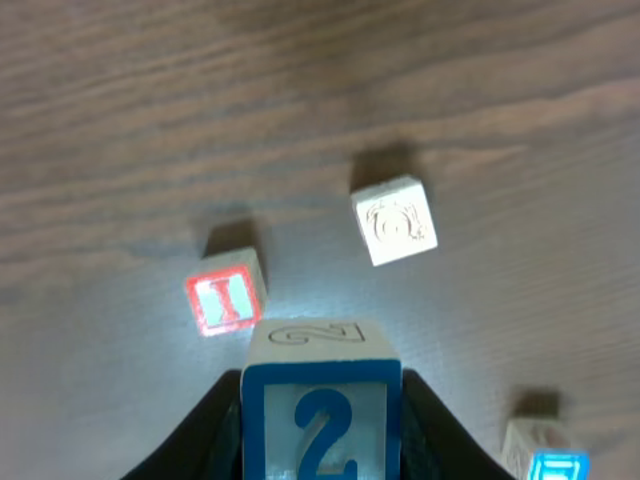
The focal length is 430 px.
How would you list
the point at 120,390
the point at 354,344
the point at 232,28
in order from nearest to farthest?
the point at 354,344, the point at 232,28, the point at 120,390

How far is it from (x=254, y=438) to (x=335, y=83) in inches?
6.59

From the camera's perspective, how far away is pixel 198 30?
0.198 meters

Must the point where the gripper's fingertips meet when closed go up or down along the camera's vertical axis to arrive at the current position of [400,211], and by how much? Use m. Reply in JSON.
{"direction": "up", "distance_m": 0.046}

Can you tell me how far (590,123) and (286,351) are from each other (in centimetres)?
20.1

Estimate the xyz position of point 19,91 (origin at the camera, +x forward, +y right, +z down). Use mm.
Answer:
(204, -144, -71)

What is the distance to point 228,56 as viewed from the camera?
201 mm

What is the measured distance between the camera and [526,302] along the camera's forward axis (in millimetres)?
231

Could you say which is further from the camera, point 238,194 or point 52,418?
point 52,418

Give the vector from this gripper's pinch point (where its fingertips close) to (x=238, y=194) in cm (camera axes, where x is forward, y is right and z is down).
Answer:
(12.1, -4.0, -5.7)

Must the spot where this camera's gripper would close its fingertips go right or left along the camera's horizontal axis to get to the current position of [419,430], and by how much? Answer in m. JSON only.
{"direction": "right", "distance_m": 0.017}

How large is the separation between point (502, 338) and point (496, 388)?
31mm

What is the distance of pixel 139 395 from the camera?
0.243m

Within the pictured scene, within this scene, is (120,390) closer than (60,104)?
No

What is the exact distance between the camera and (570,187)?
0.712ft

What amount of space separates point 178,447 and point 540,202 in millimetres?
211

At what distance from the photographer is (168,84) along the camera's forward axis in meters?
0.204

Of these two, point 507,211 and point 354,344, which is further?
point 507,211

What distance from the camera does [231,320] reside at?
0.200m

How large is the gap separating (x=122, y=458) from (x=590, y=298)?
0.281 meters

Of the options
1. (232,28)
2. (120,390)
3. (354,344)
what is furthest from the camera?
(120,390)

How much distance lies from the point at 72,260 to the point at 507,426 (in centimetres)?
25.8

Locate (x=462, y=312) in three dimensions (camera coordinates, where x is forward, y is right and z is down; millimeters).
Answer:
(233, 76, 39)

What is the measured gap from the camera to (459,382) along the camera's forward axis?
24.3 centimetres

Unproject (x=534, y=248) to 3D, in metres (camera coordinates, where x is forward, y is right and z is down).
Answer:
(0.224, 0.111, 0.004)

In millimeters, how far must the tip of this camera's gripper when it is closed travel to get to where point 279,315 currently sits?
139

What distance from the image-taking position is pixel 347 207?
21.9 centimetres
